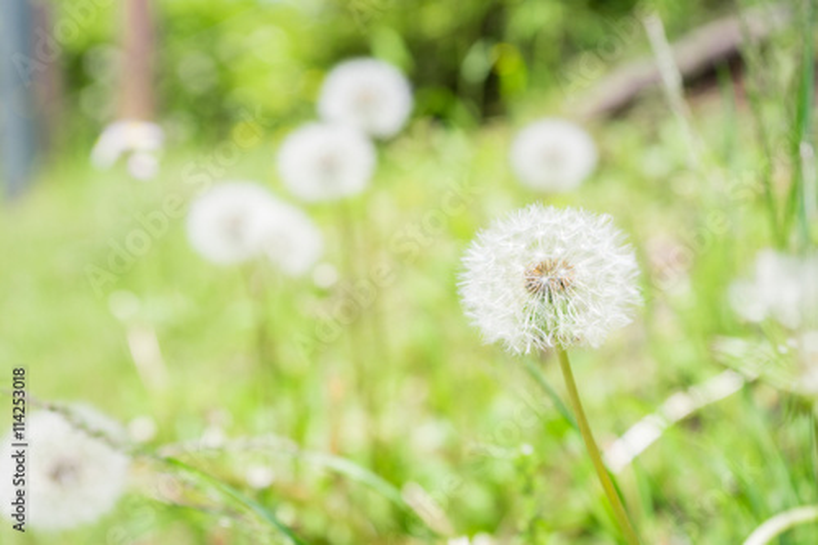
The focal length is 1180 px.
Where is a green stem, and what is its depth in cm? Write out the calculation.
Location: (596, 450)
Edges: (557, 349), (632, 544)
Apparent size = sqrt((632 - 557)^2 + (544 - 349)^2) = 209 px
Physical size ≈ 5.2 cm
Depth = focal length * physical size / apparent size = 1180 * 5.2 / 209 = 29.4 cm
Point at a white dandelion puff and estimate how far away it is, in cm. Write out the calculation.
Location: (548, 279)
Edges: (460, 287), (637, 272)
Apparent size = sqrt((637 - 460)^2 + (287 - 272)^2) = 178 px
Physical size ≈ 4.5 cm
Depth = focal length * physical size / apparent size = 1180 * 4.5 / 178 = 29.8 cm
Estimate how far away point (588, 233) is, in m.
0.307
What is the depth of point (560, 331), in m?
0.284
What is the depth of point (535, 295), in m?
0.300
